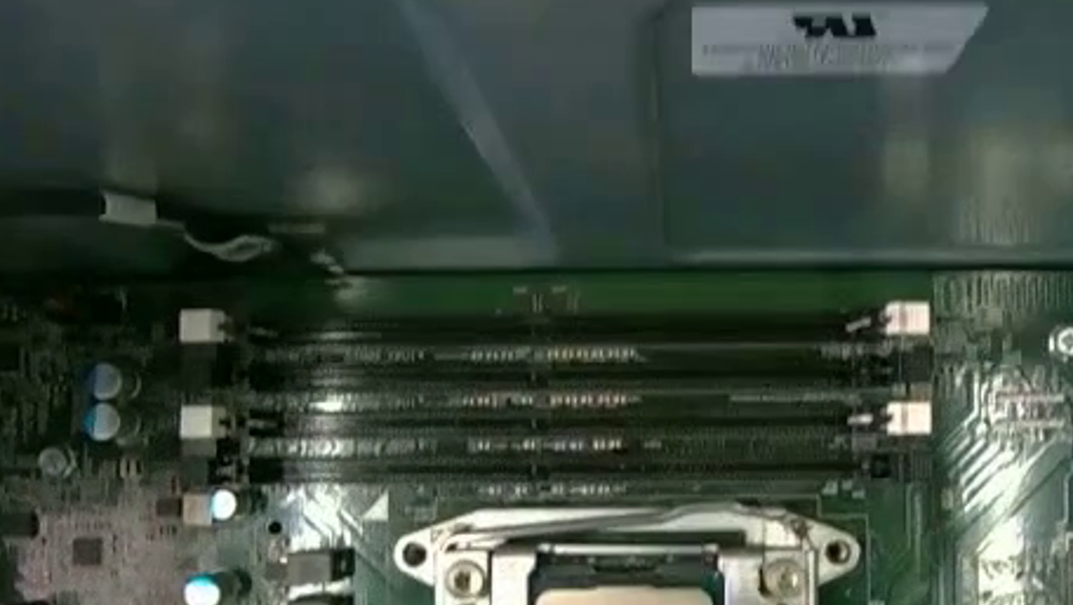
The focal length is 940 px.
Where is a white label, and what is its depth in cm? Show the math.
Pixel: (812, 38)
Edge pixels: (692, 40), (968, 40)
Apparent size = 968 - 692 = 276 px
True size ~ 3.0 cm
Depth = focal length * true size / apparent size = 940 * 3.0 / 276 = 10.2 cm
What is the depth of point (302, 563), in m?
0.202
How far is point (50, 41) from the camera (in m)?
0.102
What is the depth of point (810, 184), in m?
0.155
